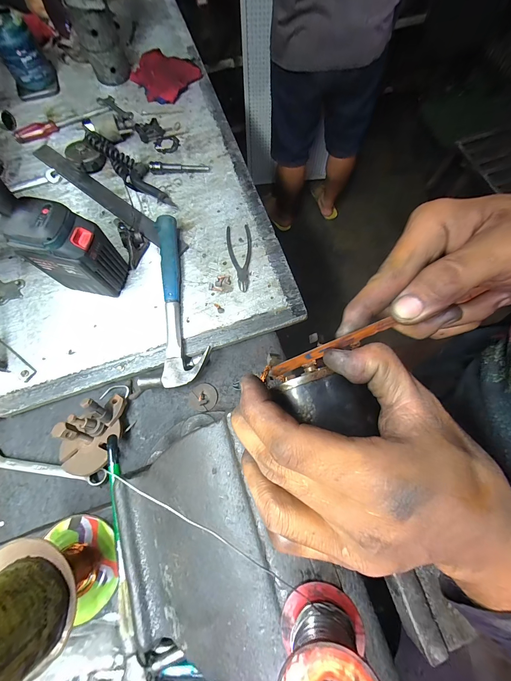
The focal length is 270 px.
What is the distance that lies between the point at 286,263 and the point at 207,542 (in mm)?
472

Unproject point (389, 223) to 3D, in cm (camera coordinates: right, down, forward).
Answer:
(94.6, -82.9, 191.7)

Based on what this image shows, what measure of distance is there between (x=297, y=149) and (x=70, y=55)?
0.858 metres

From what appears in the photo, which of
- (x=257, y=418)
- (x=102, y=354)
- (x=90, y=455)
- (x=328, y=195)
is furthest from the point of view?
(x=328, y=195)

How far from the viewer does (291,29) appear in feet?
2.671

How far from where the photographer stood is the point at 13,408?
47.2cm

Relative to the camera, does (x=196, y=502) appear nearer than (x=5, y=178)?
Yes

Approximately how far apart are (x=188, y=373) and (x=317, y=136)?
4.191ft

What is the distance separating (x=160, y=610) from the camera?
25.4 centimetres

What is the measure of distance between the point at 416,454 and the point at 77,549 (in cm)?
35.9

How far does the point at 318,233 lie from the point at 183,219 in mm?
1320

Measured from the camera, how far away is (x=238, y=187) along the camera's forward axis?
0.611 metres

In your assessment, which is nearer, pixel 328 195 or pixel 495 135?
pixel 495 135

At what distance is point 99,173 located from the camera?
2.040ft

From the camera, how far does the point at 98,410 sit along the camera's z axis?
435 millimetres

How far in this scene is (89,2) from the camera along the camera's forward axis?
0.581m

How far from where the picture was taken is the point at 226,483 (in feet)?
0.714

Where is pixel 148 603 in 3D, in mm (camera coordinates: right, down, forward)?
(-101, 249, 255)

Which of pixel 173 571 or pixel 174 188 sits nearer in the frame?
pixel 173 571

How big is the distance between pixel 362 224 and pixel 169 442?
193.7 cm

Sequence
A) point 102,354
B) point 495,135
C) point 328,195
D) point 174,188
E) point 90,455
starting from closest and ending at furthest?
1. point 90,455
2. point 102,354
3. point 174,188
4. point 495,135
5. point 328,195

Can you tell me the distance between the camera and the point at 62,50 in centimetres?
73.0

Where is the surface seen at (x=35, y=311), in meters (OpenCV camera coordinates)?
(-0.421, -0.056, 0.518)
